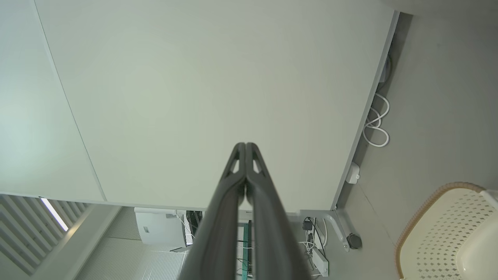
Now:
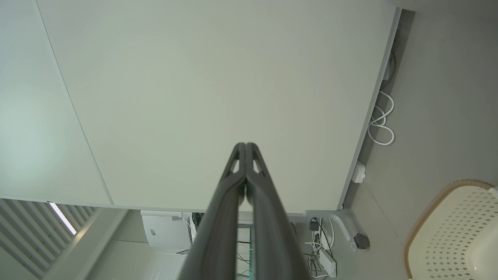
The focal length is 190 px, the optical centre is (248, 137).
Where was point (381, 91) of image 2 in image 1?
[377, 94]
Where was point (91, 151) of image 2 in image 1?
[85, 147]
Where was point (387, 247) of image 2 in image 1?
[379, 247]
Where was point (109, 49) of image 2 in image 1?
[106, 43]
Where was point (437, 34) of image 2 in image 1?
[433, 38]
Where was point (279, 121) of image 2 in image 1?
[276, 120]
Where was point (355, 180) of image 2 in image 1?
[349, 181]
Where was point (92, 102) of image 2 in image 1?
[87, 97]
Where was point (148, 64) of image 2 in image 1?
[145, 60]
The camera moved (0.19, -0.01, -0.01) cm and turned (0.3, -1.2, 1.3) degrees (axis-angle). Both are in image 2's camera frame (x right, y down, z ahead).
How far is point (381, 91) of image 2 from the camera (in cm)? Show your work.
Same point in image 1: (377, 94)
Lens distortion: small
With the camera's turn undone = (377, 94) rotated by (-0.3, 1.2, -1.3) degrees = (382, 91)
Parallax in x = 382 - 381 = 1 px, too small to triangulate
Depth by eye ≈ 74.3 cm
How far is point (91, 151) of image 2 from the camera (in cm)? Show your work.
Same point in image 1: (85, 147)
Lens distortion: too large to triangulate
Depth by eye ≈ 78.0 cm
